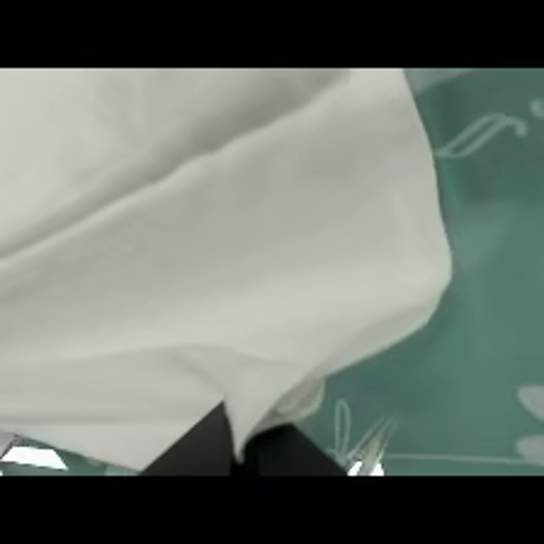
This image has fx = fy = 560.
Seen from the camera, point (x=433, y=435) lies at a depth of 9.5 inches.
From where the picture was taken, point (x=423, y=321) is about 8.8 inches away.
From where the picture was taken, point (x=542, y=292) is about 7.7 inches away.
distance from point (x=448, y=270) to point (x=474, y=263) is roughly 0.4 inches
